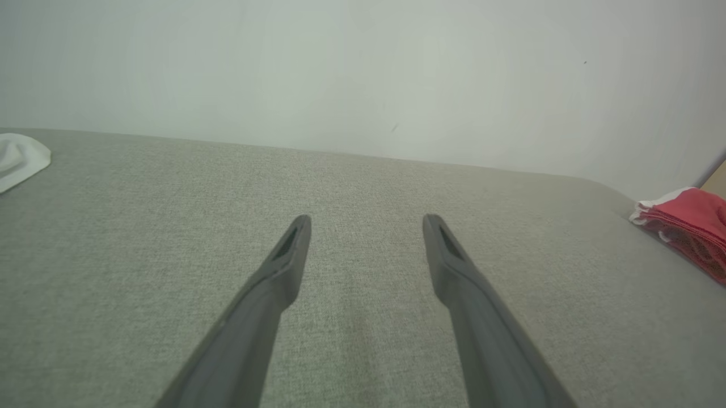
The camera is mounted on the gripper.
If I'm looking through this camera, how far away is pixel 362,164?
Approximately 0.339 metres.
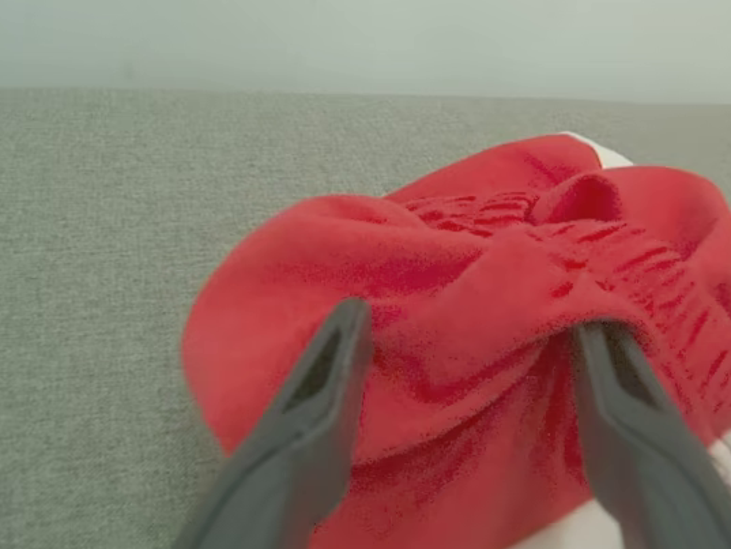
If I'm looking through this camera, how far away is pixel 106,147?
Approximately 0.277 metres.
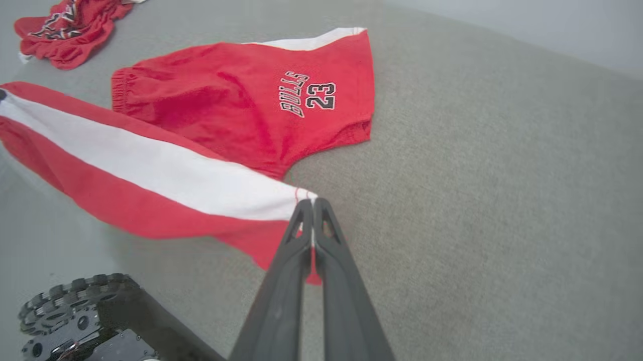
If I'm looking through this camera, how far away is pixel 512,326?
Approximately 0.192 metres.
